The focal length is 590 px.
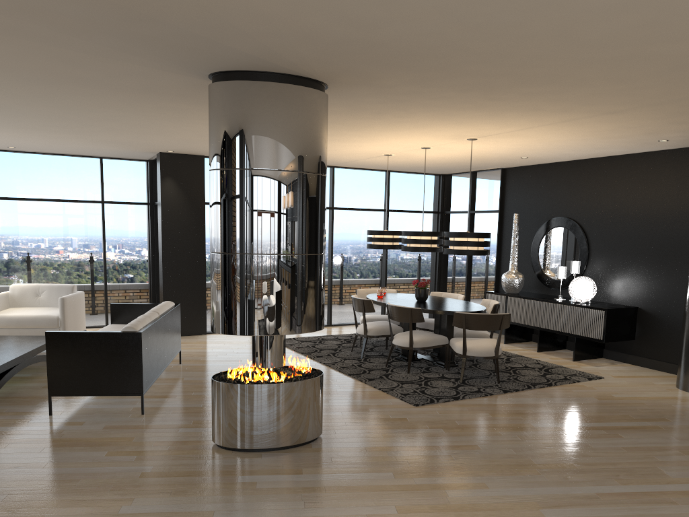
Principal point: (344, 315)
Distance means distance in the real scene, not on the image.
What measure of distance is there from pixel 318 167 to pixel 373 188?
622cm

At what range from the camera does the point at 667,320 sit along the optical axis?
7.39m

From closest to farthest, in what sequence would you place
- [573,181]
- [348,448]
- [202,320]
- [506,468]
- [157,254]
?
1. [506,468]
2. [348,448]
3. [573,181]
4. [202,320]
5. [157,254]

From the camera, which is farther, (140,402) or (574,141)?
(574,141)

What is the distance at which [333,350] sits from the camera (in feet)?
27.1

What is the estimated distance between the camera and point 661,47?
11.1ft

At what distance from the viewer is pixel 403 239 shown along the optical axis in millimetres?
7673

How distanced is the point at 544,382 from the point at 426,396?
1.56 meters

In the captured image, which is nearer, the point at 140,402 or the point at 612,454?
the point at 612,454

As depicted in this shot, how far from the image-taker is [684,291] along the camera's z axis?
7169 millimetres

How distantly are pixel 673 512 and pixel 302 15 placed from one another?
11.7 ft

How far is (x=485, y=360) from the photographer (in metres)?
7.81

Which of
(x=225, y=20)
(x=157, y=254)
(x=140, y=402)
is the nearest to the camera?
(x=225, y=20)

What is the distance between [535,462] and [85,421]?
12.2 feet

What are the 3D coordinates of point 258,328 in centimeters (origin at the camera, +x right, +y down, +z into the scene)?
(-63, 9, 432)

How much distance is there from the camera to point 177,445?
15.0 ft

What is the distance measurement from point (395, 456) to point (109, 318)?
22.8ft

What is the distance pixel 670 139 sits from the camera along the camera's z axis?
6.56 m

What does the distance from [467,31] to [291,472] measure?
2.96 m

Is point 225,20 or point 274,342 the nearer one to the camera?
point 225,20

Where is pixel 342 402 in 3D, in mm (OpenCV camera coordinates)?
(-23, 851, 5825)

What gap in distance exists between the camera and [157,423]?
507 cm

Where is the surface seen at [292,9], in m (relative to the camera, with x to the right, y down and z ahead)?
(-0.26, -1.50, 2.91)
